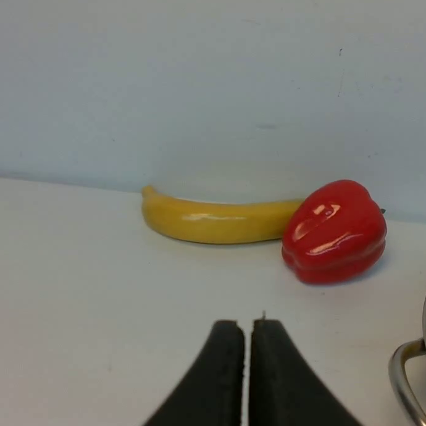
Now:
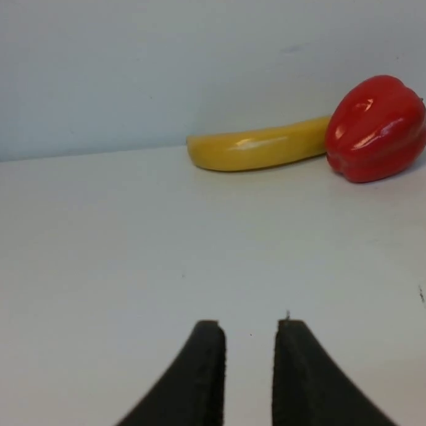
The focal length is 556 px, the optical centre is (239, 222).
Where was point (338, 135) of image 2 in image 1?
[297, 236]
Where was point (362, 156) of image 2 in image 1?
[316, 262]
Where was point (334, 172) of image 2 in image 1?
[286, 266]
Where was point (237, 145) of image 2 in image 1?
[193, 216]
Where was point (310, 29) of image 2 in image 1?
[290, 111]
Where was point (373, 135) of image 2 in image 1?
[330, 244]
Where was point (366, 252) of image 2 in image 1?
hidden
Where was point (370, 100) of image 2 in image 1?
[334, 207]
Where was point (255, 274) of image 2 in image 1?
hidden
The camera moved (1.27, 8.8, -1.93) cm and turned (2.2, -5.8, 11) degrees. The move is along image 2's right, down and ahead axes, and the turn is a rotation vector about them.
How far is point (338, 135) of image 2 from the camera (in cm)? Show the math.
In image 1: (297, 236)
Lens distortion: small
With the camera's turn undone = (297, 236) rotated by (-2.2, 5.8, -11) degrees = (358, 241)
Parallax in y = 241 - 135 = 106 px
Pixels from centre = 241 - 222 = 19 px
Depth = (focal length * move down - pixels from centre * move ahead) / parallax = (556 * 8.8 - 19 * (-1.93)) / 106 = (4892.8 - (-36.67)) / 106 = 4929.47 / 106 = 46.5 cm
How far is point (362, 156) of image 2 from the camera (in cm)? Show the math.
In image 1: (316, 262)
Lens distortion: small
With the camera's turn undone = (316, 262) rotated by (-2.2, 5.8, -11) degrees = (383, 263)
Parallax in y = 263 - 156 = 107 px
Pixels from centre = 263 - 222 = 41 px
Depth = (focal length * move down - pixels from centre * move ahead) / parallax = (556 * 8.8 - 41 * (-1.93)) / 107 = (4892.8 - (-79.13)) / 107 = 4971.93 / 107 = 46.5 cm
